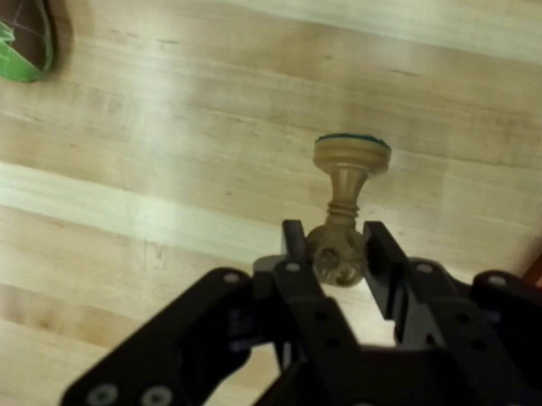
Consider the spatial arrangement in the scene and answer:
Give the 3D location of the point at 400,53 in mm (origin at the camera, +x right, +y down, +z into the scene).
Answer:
(61, -71, 198)

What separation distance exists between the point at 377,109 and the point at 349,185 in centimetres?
6.1

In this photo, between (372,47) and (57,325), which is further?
(57,325)

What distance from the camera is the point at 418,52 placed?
0.646ft

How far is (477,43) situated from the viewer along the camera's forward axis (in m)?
0.194

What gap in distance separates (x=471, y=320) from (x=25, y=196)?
241mm

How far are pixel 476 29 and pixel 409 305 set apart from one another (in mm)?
140

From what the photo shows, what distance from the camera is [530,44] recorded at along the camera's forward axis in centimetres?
19.1

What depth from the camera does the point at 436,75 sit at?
198 millimetres

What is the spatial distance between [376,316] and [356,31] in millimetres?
149

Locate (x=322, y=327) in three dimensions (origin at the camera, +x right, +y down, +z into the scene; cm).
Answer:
(1.1, 2.8, 9.2)

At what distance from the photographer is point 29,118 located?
22.8cm

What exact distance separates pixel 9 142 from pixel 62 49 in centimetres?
6.3

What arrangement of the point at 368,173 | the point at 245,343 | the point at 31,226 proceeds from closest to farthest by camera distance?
1. the point at 245,343
2. the point at 368,173
3. the point at 31,226

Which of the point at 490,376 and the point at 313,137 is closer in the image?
the point at 490,376

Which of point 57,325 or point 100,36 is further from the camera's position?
point 57,325

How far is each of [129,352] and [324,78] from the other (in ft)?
0.523

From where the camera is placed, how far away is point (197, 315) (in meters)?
0.101

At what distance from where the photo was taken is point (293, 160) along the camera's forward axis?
0.216 metres

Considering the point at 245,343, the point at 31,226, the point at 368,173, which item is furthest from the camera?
the point at 31,226

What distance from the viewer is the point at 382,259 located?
0.484 ft

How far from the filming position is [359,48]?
0.199 m

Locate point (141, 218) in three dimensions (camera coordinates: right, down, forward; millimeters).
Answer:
(-74, 9, 235)
